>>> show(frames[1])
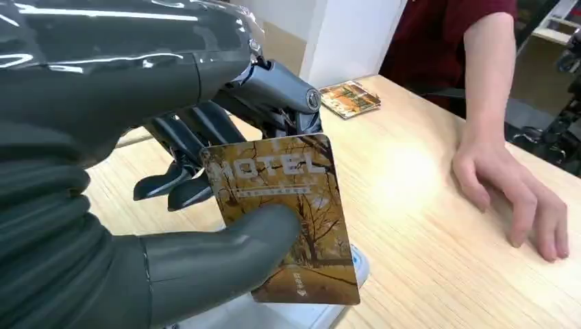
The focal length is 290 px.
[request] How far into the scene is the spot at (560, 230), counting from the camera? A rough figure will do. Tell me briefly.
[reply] Approximately 11 inches.
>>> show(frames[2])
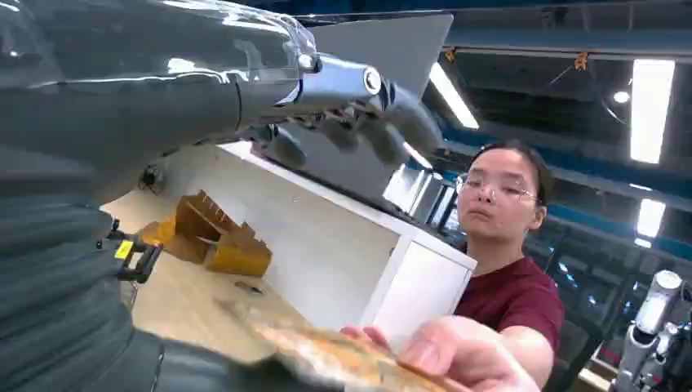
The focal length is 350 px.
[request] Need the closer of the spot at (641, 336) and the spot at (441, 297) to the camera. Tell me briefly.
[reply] Going with the spot at (441, 297).
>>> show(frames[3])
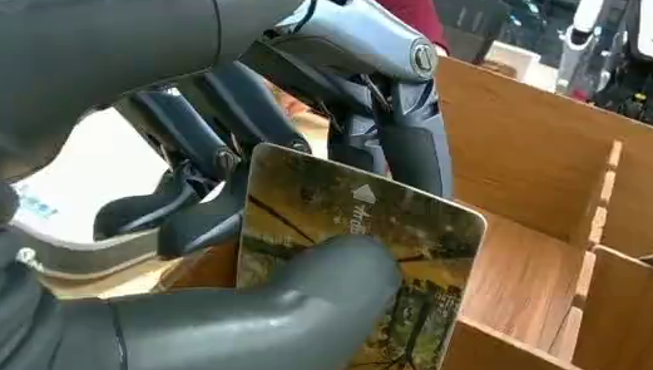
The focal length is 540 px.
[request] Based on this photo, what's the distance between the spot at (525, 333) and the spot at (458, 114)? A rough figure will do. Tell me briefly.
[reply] Roughly 4 inches.
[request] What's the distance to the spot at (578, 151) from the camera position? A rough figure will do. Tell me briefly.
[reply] Maybe 9 inches.
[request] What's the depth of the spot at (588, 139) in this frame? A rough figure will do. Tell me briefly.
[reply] Somewhere near 9 inches.
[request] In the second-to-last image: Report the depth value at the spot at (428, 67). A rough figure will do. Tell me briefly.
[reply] The camera is 19 inches from the spot at (428, 67).
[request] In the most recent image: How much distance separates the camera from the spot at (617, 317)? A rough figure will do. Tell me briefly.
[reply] That's 6 inches.
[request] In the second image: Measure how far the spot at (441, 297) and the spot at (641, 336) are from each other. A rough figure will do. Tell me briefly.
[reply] roughly 58 inches
